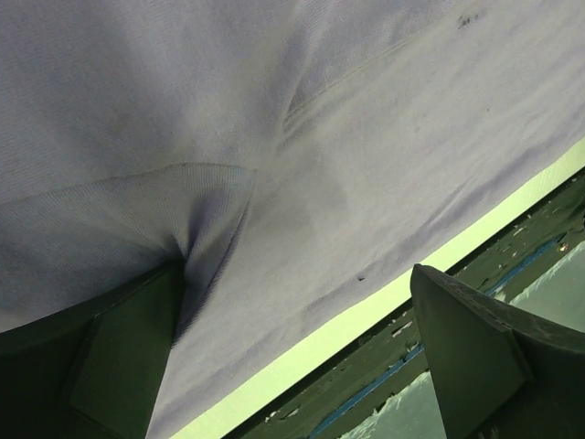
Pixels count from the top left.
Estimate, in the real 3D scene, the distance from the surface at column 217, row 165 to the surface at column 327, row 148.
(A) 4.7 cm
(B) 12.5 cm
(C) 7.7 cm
(A) 4.7 cm
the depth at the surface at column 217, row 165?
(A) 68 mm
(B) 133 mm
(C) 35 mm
(B) 133 mm
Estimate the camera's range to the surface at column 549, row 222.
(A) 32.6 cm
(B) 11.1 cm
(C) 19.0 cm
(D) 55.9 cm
(A) 32.6 cm
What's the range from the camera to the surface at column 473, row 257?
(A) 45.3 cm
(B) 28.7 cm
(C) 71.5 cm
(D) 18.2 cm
(B) 28.7 cm
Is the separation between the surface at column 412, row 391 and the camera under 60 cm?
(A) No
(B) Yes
(B) Yes
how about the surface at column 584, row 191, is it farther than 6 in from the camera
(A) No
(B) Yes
(B) Yes
